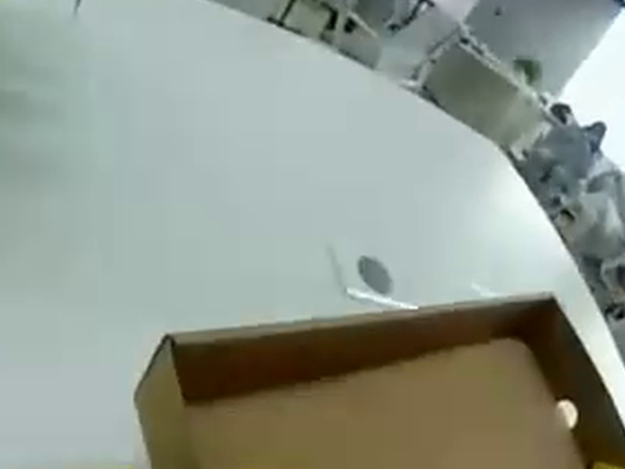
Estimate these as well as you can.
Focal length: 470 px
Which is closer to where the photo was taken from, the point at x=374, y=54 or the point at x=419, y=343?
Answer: The point at x=419, y=343.
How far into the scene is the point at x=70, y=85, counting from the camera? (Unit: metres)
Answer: Approximately 0.377 m.
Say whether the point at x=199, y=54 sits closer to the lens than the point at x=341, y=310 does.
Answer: No.
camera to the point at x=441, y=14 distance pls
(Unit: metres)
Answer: Approximately 2.354 m.
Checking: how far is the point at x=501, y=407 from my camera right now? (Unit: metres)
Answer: Approximately 0.249 m.
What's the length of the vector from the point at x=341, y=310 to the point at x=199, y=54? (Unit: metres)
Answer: Approximately 0.385 m.
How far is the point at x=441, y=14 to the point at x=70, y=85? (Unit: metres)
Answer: Approximately 2.452 m.
